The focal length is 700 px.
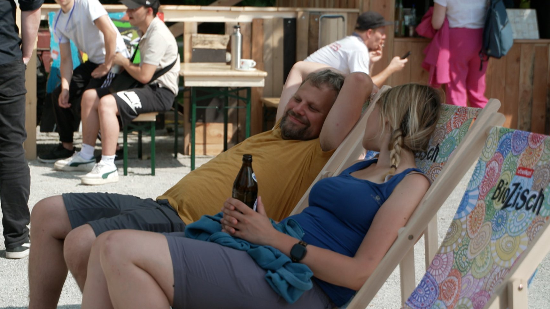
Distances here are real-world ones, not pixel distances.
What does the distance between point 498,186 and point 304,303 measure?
2.25ft

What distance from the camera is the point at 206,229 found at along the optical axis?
2.23 metres

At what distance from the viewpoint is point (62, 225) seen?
2.55 metres

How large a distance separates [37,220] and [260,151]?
968mm

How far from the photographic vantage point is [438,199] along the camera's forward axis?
86.2 inches

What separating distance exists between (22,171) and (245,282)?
2.17 meters

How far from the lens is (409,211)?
2205 millimetres

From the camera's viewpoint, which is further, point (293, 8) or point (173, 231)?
point (293, 8)

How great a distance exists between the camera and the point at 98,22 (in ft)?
19.5

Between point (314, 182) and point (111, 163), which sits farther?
point (111, 163)

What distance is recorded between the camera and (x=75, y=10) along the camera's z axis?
6123 millimetres

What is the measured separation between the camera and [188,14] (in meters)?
6.96

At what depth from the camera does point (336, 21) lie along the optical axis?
23.0 ft

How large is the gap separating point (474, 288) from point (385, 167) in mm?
609

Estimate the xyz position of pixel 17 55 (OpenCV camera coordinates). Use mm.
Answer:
(-1362, -522, 3700)

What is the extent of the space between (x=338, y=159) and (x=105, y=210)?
95cm

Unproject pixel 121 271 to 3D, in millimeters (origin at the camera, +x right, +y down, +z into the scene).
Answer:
(-419, 321, 1922)

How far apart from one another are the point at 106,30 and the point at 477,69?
346 cm

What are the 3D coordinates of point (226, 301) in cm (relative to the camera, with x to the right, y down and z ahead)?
(-14, 42, 201)

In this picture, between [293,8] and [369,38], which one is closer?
[369,38]

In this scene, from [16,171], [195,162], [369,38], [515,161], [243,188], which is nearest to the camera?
[515,161]

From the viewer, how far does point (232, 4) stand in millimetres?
8268

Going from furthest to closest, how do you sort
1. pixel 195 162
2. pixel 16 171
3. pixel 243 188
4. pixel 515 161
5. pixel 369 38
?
pixel 195 162, pixel 369 38, pixel 16 171, pixel 243 188, pixel 515 161
